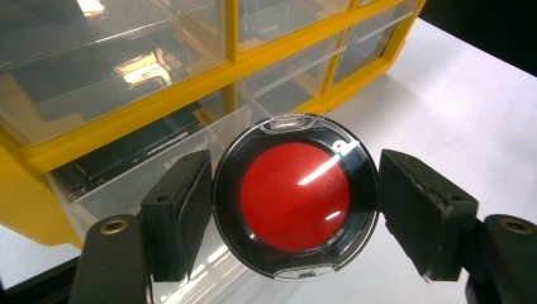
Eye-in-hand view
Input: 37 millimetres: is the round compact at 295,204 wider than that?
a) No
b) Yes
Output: b
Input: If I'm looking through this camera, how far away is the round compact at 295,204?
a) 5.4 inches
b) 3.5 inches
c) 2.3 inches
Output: b
